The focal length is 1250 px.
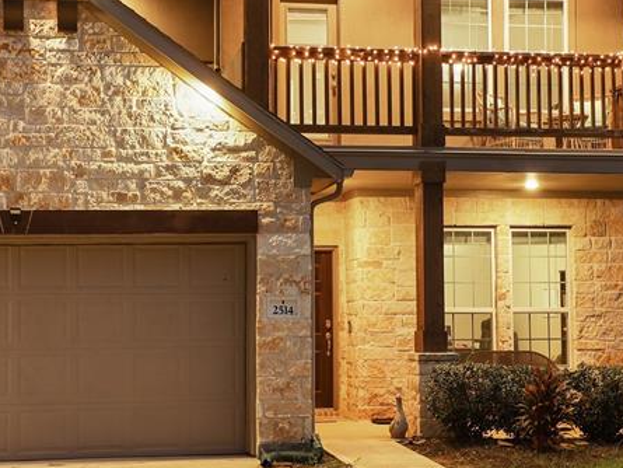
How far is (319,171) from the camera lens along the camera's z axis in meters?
12.5

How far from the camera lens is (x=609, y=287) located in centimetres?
1644

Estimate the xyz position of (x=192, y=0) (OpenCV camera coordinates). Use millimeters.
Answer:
(-1659, -3253, 17174)

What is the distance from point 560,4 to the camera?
16.8 m

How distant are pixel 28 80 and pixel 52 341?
104 inches

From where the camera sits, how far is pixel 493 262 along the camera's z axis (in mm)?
16248

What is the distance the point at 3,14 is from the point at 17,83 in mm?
685

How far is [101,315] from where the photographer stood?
41.6 ft

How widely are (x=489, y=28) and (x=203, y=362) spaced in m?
6.43

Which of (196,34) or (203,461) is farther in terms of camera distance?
(196,34)

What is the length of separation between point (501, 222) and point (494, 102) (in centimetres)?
217

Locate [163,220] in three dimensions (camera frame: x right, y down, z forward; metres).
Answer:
(-1.46, -0.13, 12.23)

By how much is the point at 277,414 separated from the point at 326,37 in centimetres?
560

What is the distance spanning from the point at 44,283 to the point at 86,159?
1.40 metres

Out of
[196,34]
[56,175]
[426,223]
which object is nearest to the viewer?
[56,175]

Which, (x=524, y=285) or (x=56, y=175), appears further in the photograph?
(x=524, y=285)

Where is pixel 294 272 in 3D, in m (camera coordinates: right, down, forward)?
(-0.17, 0.38, 12.54)

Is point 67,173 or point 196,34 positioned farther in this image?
point 196,34

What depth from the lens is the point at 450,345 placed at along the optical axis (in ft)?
48.5

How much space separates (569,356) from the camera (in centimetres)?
1637

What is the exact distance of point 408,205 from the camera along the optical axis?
52.1ft

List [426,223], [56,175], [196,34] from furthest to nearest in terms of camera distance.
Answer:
[196,34]
[426,223]
[56,175]

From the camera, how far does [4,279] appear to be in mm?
12439
